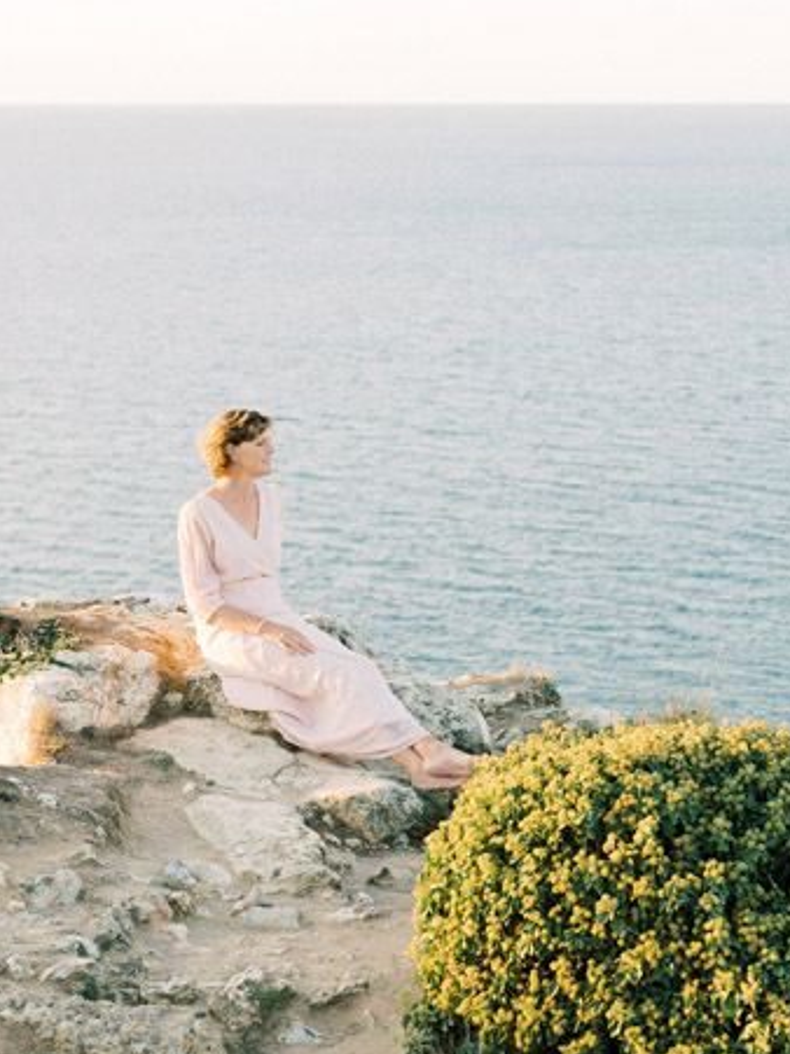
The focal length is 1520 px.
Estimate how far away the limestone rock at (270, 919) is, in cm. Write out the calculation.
Opposite edges: (241, 918), (300, 918)
Actual span ≈ 37.6 cm
Span in the image = 300 - 241 = 59 px
Depth = focal length × actual span / span in the image = 1520 × 37.6 / 59 = 968.7 cm
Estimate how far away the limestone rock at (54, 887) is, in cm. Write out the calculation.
Opposite edges: (27, 896), (83, 887)
Actual span ≈ 35.3 cm
Span in the image = √((83 - 27)² + (896 - 887)²) = 57 px
Depth = focal length × actual span / span in the image = 1520 × 35.3 / 57 = 941.3 cm
